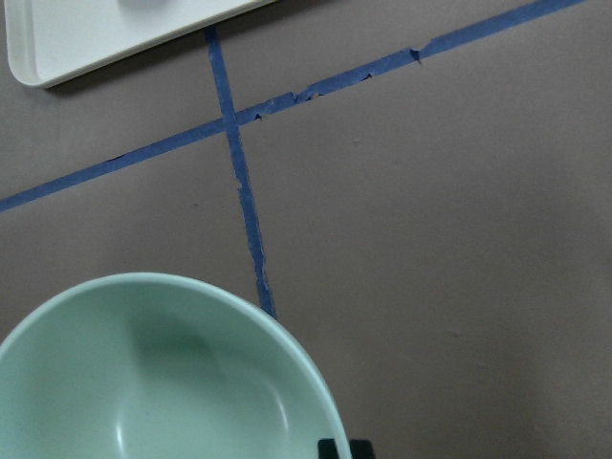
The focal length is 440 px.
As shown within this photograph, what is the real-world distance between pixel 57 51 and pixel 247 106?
17.7 centimetres

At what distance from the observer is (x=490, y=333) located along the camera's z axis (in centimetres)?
24.4

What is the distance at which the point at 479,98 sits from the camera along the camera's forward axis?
25.6cm

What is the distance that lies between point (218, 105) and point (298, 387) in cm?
20.5

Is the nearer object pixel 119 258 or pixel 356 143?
pixel 356 143

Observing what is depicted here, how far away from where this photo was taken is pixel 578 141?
0.238 m

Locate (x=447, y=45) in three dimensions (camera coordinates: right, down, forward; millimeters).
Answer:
(84, -109, 264)

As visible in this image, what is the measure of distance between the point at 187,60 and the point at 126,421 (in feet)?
0.793

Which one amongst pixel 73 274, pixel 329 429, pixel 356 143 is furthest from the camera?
pixel 73 274

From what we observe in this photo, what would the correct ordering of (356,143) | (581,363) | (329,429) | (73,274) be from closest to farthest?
(329,429), (581,363), (356,143), (73,274)

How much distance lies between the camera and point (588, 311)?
230mm

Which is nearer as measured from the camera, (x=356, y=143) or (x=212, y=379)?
(x=212, y=379)

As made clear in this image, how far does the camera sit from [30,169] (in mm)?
357

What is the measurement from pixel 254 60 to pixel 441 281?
191mm

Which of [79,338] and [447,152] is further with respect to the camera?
[447,152]

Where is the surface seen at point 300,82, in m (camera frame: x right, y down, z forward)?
(-0.004, -0.096, 0.291)

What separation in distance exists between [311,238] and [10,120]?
282 mm

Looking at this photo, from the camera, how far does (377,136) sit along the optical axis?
0.272 metres

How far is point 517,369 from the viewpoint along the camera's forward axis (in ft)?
0.781

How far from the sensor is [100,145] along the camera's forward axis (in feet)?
1.105

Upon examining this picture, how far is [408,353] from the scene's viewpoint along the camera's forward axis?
25.6 cm

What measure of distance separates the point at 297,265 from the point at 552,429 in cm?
16.5

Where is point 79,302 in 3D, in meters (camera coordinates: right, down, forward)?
(-0.092, 0.030, 0.178)
